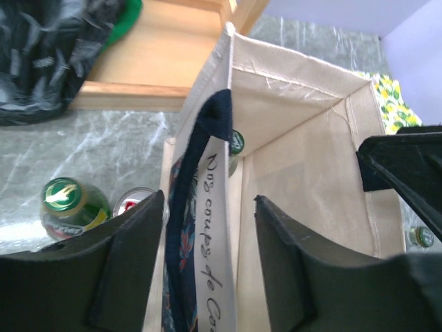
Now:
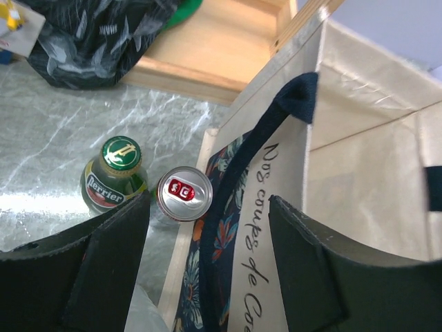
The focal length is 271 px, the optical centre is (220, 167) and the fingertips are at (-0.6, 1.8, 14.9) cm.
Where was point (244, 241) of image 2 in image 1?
[200, 249]
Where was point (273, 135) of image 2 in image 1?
[205, 149]
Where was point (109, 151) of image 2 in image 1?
[50, 195]
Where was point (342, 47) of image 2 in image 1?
[257, 54]
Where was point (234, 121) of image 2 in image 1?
[183, 131]
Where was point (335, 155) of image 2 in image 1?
[287, 147]
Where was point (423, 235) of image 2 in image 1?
[363, 214]
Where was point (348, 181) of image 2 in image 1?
[300, 170]
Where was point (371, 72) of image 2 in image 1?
[292, 71]
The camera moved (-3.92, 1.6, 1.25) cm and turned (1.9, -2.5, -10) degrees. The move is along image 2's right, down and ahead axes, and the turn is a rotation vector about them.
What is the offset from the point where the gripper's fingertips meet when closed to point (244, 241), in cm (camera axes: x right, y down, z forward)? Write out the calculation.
Match in image 1: (200, 249)
Lens distortion: small
Corrected for the turn = (200, 249) rotated by (-1.9, 2.5, 10) degrees = (197, 255)
Disparity in x = 197 - 244 = -47 px
Pixels from centre = 197 - 220 = -23 px
Depth = (focal length * move right - pixels from centre * move ahead) / disparity = (271 * (-3.92) - (-23) * 1.25) / (-47) = (-1062.32 - (-28.75)) / (-47) = -1033.57 / (-47) = 22.0 cm
Right of the camera = (x - centre x) * depth / focal length = (244 - 220) * 22.0 / 271 = 1.9 cm
Down from the camera = (y - centre y) * depth / focal length = (241 - 167) * 22.0 / 271 = 6.0 cm
From the fingertips = (right, down, depth) - fingertips = (1.9, 6.0, 22.0) - (-0.6, 1.8, 14.9) = (2.5, 4.2, 7.1) cm
Between the fingers? no
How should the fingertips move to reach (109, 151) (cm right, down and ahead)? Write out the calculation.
Match in image 1: (50, 195)
Lens distortion: small
Corrected for the turn = (50, 195) rotated by (-1.9, 2.5, 10) degrees = (63, 175)
Disparity in x = 63 - 109 = -46 px
Pixels from centre = 63 - 220 = -157 px
Depth = (focal length * move right - pixels from centre * move ahead) / disparity = (271 * (-3.92) - (-157) * 1.25) / (-46) = (-1062.32 - (-196.25)) / (-46) = -866.07 / (-46) = 18.8 cm
Right of the camera = (x - centre x) * depth / focal length = (109 - 220) * 18.8 / 271 = -7.7 cm
Down from the camera = (y - centre y) * depth / focal length = (151 - 167) * 18.8 / 271 = -1.1 cm
From the fingertips = (right, down, depth) - fingertips = (-7.7, -1.1, 18.8) - (-0.6, 1.8, 14.9) = (-7.1, -2.9, 3.9) cm
Between the fingers? no
